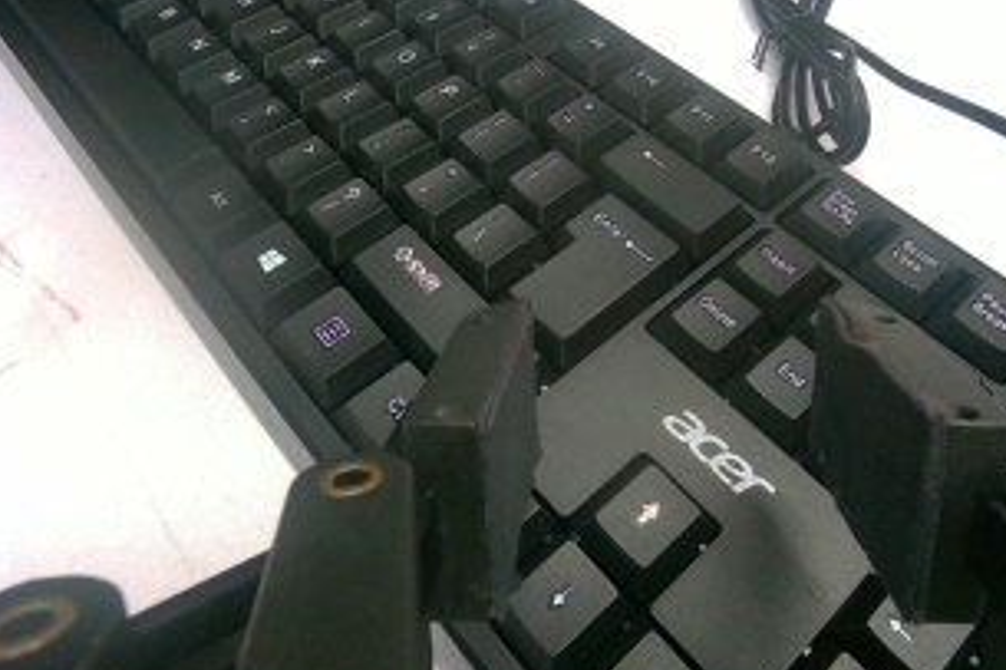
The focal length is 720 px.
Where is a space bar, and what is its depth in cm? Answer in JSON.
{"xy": [159, 136], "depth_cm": 17.1}
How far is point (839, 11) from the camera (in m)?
0.244
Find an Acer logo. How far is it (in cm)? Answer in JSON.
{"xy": [684, 424], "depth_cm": 13.2}
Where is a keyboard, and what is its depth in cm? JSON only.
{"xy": [397, 143], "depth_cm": 16.6}
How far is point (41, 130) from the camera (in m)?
0.198
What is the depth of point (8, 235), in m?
0.175
